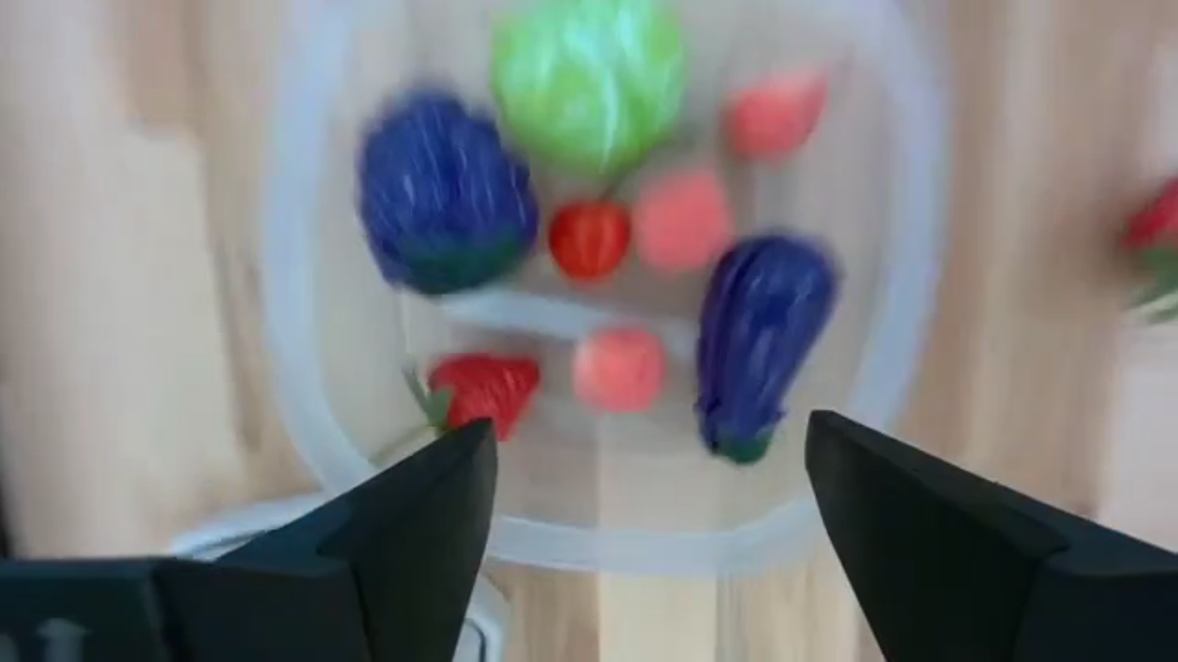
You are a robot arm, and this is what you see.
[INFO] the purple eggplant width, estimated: 1.2 inches
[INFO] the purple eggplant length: 2.6 inches
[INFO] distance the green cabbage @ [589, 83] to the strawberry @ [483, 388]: 3.5 inches
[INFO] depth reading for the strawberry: 6.9 inches
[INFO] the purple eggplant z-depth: 6.5 inches
